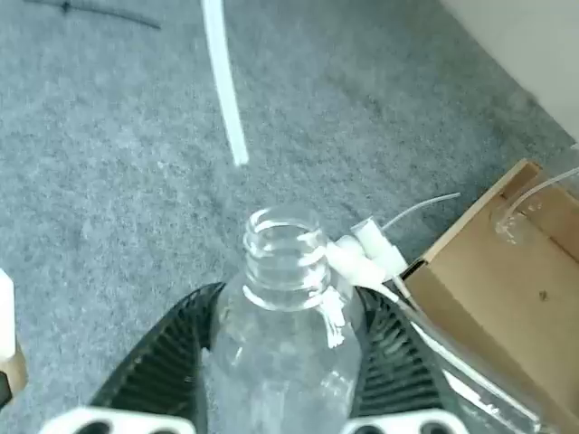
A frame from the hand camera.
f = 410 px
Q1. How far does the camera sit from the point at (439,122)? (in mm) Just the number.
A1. 387

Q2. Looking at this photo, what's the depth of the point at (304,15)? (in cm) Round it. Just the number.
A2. 42

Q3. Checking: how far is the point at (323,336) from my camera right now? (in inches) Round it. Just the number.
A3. 4

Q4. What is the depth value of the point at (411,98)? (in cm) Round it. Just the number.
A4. 39

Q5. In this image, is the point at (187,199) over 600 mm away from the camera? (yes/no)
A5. No

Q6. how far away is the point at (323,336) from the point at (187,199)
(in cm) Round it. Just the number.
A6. 20

